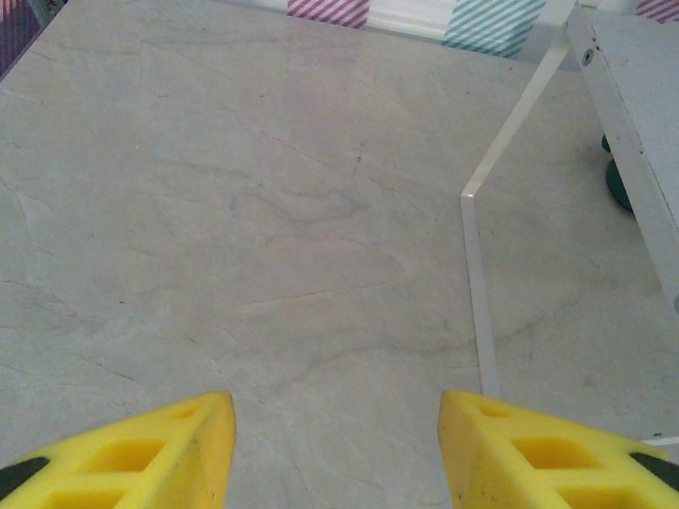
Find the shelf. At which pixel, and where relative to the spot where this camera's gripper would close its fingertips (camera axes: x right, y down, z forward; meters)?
[637, 127], offset (0.122, -0.087, 0.074)

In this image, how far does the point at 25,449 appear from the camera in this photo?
0.739 feet

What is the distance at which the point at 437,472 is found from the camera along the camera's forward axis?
244mm

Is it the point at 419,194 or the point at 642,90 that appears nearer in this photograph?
the point at 642,90

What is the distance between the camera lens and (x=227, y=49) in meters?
0.409

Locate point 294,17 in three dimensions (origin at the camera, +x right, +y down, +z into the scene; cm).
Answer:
(-4.2, -25.8, 44.7)

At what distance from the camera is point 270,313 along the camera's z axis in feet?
0.920

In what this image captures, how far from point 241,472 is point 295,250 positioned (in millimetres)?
148

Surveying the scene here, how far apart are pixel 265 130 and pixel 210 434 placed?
12.61 inches

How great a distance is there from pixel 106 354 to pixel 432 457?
0.682 feet

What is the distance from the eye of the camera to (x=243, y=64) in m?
0.401

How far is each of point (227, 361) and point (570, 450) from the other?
0.734 feet

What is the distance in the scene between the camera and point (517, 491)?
0.184ft

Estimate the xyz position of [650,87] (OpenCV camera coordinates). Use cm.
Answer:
(13.9, -7.4, 18.1)

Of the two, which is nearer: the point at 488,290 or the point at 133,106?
the point at 488,290

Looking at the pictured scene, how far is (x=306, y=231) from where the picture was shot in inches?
12.44

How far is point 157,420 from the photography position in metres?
0.075

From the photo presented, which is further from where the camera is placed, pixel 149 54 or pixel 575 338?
pixel 149 54
